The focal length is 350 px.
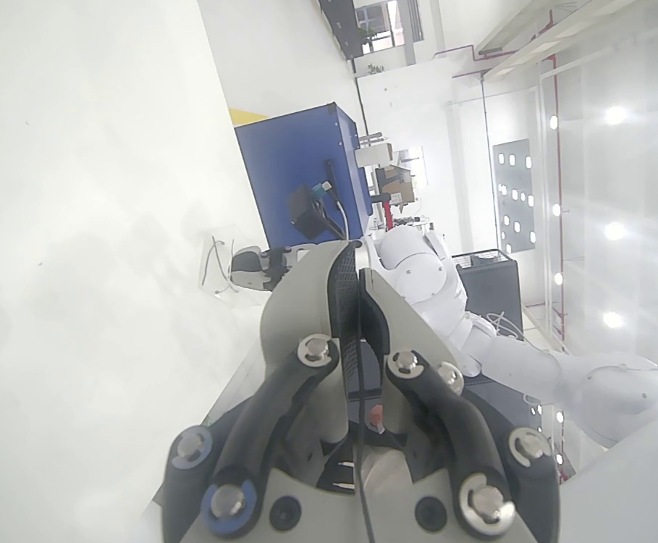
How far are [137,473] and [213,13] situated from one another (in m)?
2.774

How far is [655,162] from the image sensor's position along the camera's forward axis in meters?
3.526

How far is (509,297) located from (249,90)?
233.6cm

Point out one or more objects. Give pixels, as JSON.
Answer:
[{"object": "thin black tie", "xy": [357, 473]}]

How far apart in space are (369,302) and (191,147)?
47.5cm

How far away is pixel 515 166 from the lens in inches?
241.48

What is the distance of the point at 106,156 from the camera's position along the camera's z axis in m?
0.352

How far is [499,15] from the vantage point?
5.426 m

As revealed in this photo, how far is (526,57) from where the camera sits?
17.548ft

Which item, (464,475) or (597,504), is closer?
(464,475)

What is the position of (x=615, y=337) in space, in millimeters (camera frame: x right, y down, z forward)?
(4102, 955, 4469)

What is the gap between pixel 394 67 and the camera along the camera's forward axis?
246.57 inches

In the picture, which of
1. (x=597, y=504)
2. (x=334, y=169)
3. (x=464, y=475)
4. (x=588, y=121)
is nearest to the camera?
(x=464, y=475)

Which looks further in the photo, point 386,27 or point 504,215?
point 504,215

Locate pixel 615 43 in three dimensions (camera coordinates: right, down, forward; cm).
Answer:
(361.2, -291.1, 383.8)

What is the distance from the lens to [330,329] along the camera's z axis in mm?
107

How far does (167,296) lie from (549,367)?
55.5cm

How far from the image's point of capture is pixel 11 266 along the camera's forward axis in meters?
0.251
